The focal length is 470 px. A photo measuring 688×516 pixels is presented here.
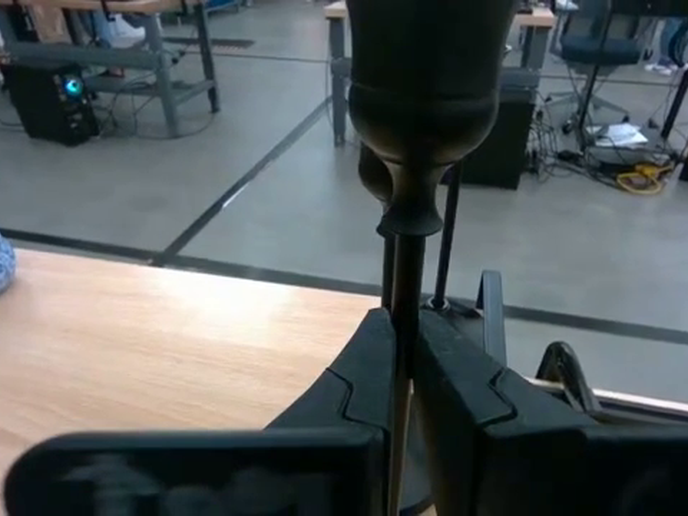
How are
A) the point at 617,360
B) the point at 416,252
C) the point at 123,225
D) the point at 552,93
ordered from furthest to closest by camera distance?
the point at 552,93, the point at 123,225, the point at 617,360, the point at 416,252

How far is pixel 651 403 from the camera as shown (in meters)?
0.41

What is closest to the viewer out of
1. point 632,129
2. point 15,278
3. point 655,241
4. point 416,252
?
point 416,252

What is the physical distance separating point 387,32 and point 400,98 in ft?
0.03

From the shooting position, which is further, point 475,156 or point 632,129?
point 632,129

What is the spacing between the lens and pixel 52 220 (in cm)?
233.7

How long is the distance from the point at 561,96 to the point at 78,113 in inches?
124.49

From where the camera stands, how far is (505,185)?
7.756ft

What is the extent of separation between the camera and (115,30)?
10.695 ft

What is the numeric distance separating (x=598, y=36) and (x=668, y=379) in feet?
7.18

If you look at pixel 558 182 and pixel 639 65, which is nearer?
pixel 558 182

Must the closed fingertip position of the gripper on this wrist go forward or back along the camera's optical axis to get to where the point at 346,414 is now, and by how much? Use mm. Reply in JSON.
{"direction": "back", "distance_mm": 47}

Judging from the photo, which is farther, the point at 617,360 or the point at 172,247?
the point at 172,247

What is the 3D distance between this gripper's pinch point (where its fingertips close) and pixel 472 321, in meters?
0.19

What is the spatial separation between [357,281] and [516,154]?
41.77 inches

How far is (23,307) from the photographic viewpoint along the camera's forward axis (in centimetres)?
32.3

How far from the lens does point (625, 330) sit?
1562mm

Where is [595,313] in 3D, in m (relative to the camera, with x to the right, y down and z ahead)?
(0.911, 0.200, 1.637)

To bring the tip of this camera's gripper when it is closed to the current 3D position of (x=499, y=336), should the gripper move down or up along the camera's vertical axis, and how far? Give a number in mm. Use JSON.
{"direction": "down", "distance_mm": 23}

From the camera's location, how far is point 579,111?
2695mm

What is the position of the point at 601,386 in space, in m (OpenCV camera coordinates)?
(0.793, 0.395, 1.389)

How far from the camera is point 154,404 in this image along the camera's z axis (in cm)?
25.4

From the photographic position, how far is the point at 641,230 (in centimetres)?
205.5

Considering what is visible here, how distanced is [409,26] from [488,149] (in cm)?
237.8

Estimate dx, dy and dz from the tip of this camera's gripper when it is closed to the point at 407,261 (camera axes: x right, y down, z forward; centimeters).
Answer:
(-0.3, -1.8, -1.4)

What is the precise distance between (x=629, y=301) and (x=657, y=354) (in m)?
0.26

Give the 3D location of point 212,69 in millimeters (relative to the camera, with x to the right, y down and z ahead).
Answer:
(-966, -1397, 3493)
